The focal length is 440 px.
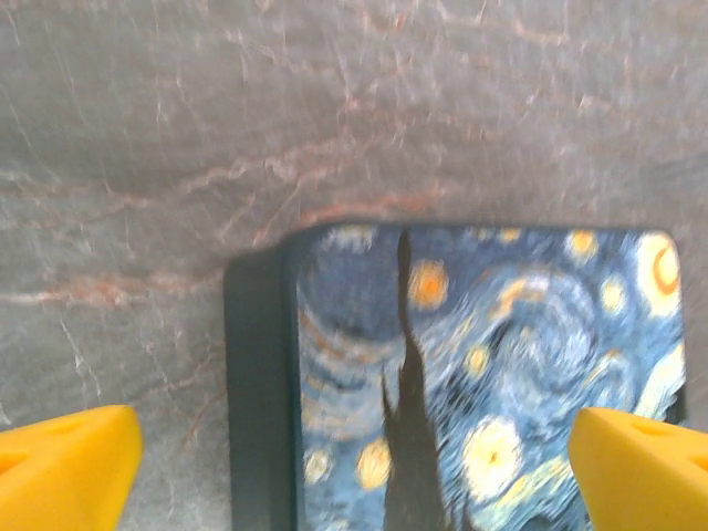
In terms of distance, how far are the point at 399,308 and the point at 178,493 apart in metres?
0.11

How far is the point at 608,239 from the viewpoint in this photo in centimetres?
15.5

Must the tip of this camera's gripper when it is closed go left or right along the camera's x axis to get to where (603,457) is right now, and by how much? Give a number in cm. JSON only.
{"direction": "right", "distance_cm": 4.8}

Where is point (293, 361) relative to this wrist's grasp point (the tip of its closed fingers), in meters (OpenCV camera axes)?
(-0.014, -0.013, 0.005)

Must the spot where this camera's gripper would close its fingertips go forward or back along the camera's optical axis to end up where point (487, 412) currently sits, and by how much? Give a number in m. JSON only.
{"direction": "forward", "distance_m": 0.031}

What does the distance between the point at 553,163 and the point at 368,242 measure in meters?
0.20

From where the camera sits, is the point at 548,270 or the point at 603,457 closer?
the point at 603,457

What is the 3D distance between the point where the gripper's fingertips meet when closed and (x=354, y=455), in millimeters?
15

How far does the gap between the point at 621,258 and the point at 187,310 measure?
16.0cm

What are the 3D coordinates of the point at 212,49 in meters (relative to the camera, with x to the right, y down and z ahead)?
(-0.052, -0.084, 0.167)

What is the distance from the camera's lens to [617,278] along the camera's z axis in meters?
0.16

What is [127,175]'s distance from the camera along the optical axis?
0.494 ft

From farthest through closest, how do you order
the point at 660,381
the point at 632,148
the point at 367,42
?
the point at 632,148
the point at 367,42
the point at 660,381

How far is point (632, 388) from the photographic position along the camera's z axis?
0.16 m

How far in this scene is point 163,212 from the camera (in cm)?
15.5

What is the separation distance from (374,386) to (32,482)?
0.225ft

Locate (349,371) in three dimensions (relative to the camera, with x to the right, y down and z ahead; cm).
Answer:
(0.0, 2.5, 10.4)

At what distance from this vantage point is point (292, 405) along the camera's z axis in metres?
0.10

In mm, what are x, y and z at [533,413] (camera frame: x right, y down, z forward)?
(57, 45, 133)

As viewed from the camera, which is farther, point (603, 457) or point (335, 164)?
point (335, 164)

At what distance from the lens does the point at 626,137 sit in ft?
0.98

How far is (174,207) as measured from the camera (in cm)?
15.7

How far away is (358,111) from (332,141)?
21 millimetres

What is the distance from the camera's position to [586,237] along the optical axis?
14.9 cm

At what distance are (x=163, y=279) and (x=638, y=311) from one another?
6.95 inches

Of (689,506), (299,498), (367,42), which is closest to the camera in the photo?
(689,506)
